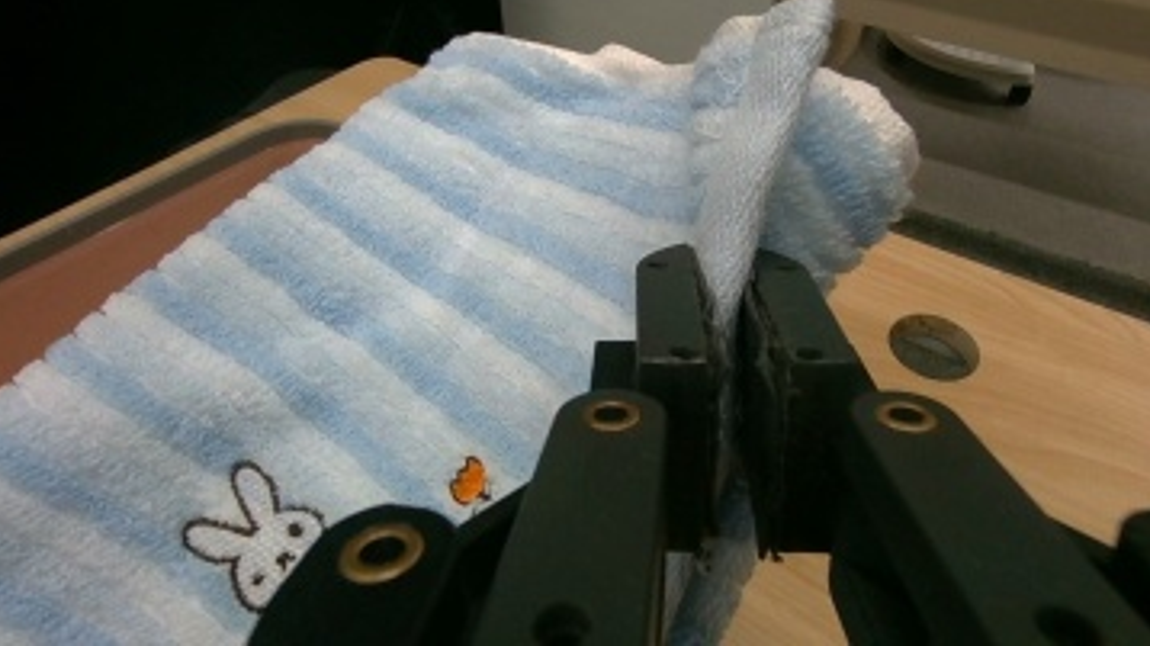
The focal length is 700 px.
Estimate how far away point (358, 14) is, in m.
1.582
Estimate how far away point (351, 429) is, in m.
0.131
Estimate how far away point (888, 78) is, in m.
1.824
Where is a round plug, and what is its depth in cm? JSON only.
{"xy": [936, 348], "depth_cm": 38.9}
